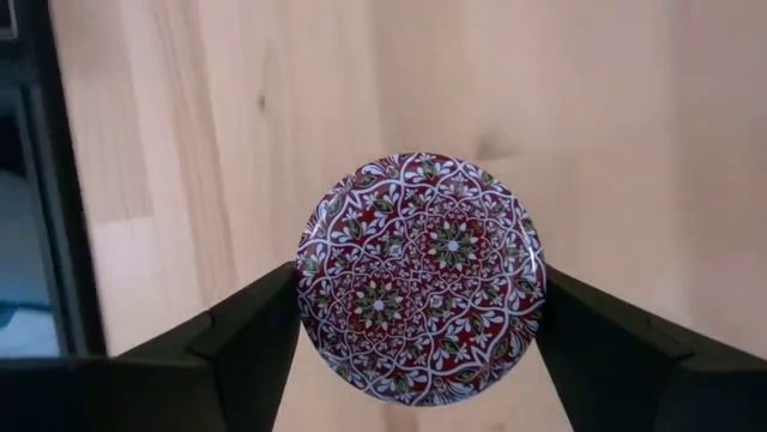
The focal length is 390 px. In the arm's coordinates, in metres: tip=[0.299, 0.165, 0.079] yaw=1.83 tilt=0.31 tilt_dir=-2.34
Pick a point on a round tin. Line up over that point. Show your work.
Round tin: pixel (420, 276)
Where the gripper would land: (419, 279)
Error right in the image ~ 0.001 m
Error up in the image ~ 0.005 m
Image right, in the arm's axes = (cos(yaw), sin(yaw)) = (cos(1.83), sin(1.83)) = (-0.256, 0.967)
Image up, in the arm's axes = (-sin(yaw), cos(yaw)) = (-0.967, -0.256)
Move = error right * image right + error up * image up = 0.001 * (-0.256, 0.967) + 0.005 * (-0.967, -0.256) = (-0.005, 0.000) m
New position = tip + move = (0.299, 0.165) + (-0.005, 0.000) = (0.294, 0.165) m
Length of the move = sqrt((-0.005)**2 + 0.000**2) = 0.005 m
Lined up before moving (within 0.02 m)? 0.005 < 0.02, so yes
